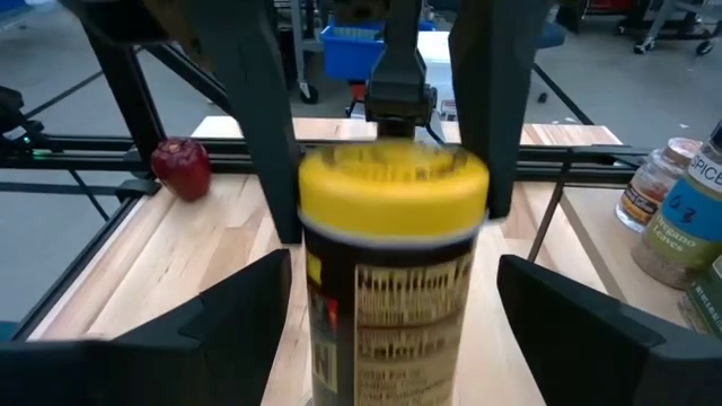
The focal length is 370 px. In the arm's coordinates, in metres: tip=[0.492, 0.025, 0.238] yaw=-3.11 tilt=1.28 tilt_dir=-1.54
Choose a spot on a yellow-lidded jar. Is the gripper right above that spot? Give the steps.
Yellow-lidded jar: pixel (395, 192)
Going straight down, the gripper lands at: (398, 267)
Gap right in the picture ≈ -0.003 m
Gap up in the picture ≈ -0.013 m (measured parallel to the ground, though from here the point appears above the landing spot)
Picture right, in the arm's axes = (cos(yaw), sin(yaw)) = (cos(-3.11), sin(-3.11)) = (-1.000, -0.032)
Picture up, in the arm's axes = (-sin(yaw), cos(yaw)) = (0.032, -1.000)
Move = gap right × picture right + gap up × picture up = -0.003 × (-1.000, -0.032) + (-0.013) × (0.032, -1.000) = (0.003, 0.013) m
New position = tip + move = (0.492, 0.025) + (0.003, 0.013) = (0.495, 0.038) m
Length of the move = √(0.003² + 0.013²) = 0.013 m
Lined up (within 0.02 m)? 0.013 < 0.02, so yes
